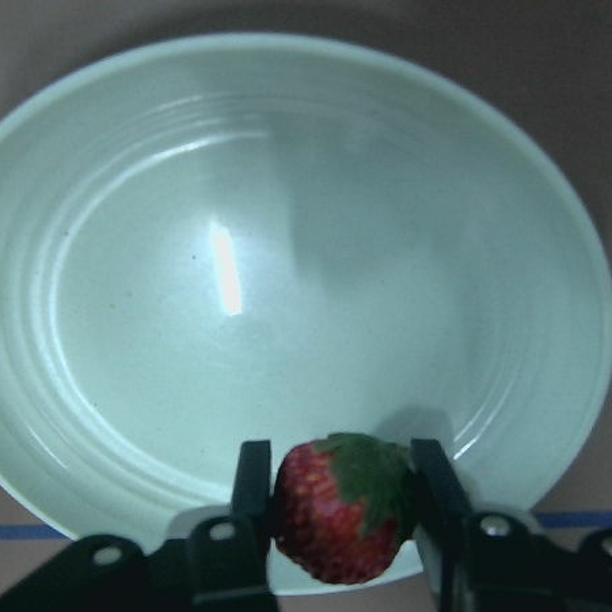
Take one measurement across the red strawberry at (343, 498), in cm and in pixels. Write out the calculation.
Actual span ≈ 3.3 cm
Opposite edges: (343, 433), (343, 582)
Span in the image = 582 - 433 = 149 px
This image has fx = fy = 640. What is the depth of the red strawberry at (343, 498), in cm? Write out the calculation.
Depth = focal length × actual span / span in the image = 640 × 3.3 / 149 = 14.2 cm
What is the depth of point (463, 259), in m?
0.181
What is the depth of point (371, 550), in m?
0.137
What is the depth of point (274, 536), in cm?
14.3
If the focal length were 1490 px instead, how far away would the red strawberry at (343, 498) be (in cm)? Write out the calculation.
Depth = focal length × actual span / span in the image = 1490 × 3.3 / 149 = 33.0 cm
